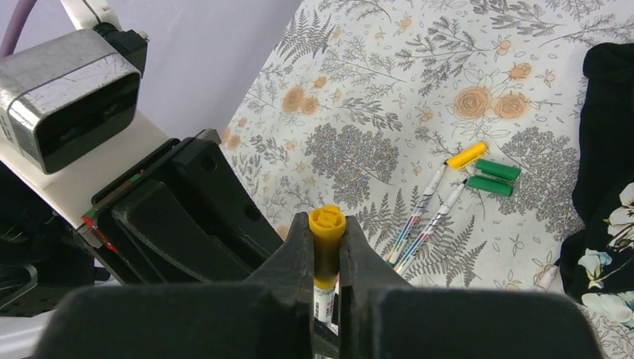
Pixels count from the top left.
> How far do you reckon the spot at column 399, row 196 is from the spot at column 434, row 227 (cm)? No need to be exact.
6
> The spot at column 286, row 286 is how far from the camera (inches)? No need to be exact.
3
